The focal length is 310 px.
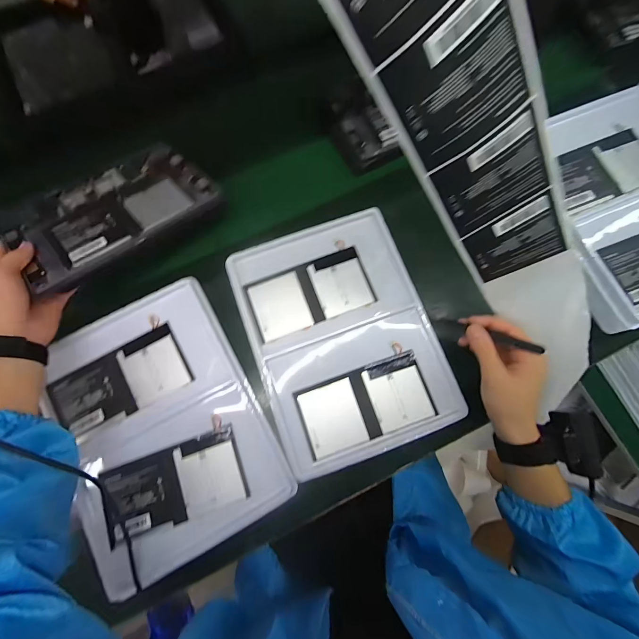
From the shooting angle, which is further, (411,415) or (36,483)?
(411,415)

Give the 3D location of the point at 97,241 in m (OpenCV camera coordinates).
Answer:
(-0.280, -0.098, 0.386)

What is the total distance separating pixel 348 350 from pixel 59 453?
337mm

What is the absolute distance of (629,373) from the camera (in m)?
0.593

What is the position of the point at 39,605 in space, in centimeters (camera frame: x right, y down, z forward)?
(-22.2, 22.7, 24.2)

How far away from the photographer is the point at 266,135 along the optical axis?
1.673ft

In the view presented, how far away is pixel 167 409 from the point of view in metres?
0.400

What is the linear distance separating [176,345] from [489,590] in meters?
0.420

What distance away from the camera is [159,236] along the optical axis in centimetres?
47.7

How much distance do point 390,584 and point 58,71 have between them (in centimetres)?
89.9

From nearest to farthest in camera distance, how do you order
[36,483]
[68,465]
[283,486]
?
[36,483]
[68,465]
[283,486]

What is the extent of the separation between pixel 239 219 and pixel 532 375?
1.570 ft

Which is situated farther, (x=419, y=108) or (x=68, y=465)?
(x=68, y=465)

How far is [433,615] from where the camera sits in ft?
0.800

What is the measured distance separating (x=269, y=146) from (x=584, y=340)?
20.93 inches

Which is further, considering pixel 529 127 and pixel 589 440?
pixel 589 440

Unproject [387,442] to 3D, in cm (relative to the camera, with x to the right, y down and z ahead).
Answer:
(8.8, 16.0, 39.7)

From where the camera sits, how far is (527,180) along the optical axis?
25.0 cm

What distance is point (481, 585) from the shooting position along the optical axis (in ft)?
0.837

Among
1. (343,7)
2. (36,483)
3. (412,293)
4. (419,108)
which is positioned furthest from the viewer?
(412,293)

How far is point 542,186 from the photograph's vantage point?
25.6 cm

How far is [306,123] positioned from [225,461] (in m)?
0.528

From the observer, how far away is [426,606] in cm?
25.0
